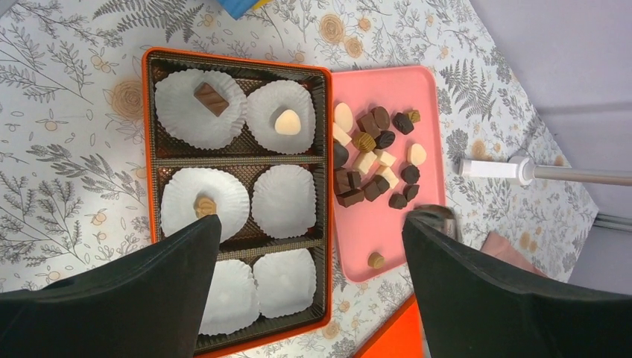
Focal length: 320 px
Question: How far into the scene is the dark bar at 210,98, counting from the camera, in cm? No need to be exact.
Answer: Depth: 35 cm.

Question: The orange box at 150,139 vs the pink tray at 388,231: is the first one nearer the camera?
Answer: Yes.

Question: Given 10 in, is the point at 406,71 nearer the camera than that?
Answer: No.

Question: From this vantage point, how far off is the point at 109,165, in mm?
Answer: Looks like 332 mm.

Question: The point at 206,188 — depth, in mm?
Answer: It's about 366 mm away.

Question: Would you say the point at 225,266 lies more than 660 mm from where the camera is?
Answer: No.

